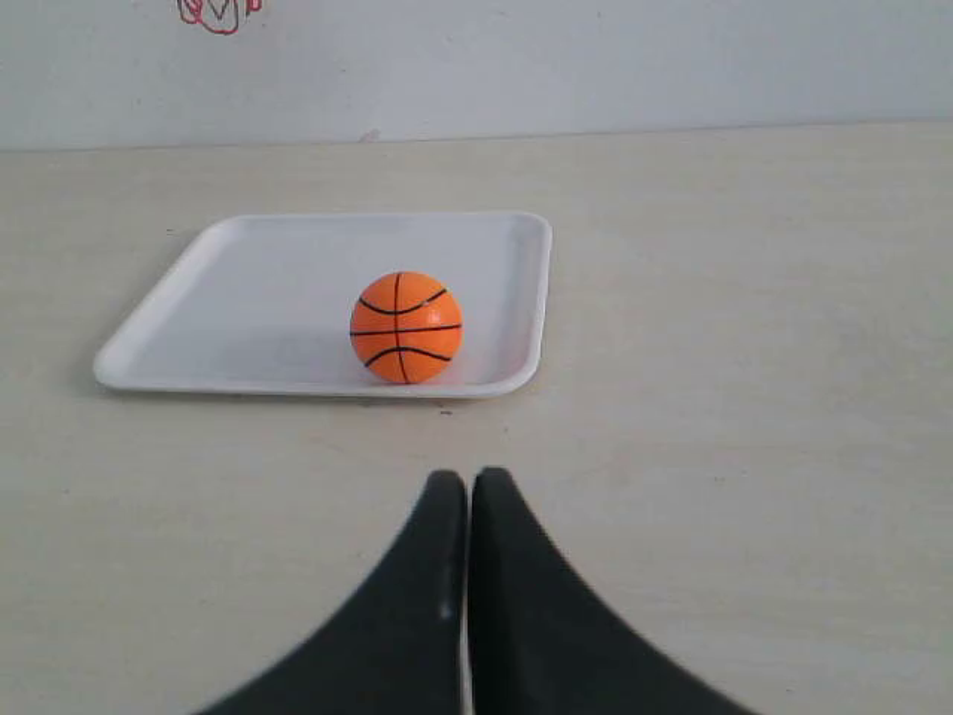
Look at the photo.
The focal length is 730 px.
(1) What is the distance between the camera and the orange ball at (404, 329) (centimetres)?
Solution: 37.1 centimetres
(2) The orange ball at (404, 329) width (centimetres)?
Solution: 5.8 centimetres
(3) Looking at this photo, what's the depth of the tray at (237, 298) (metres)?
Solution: 0.492 metres
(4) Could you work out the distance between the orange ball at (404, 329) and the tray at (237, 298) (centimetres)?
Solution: 17.3 centimetres
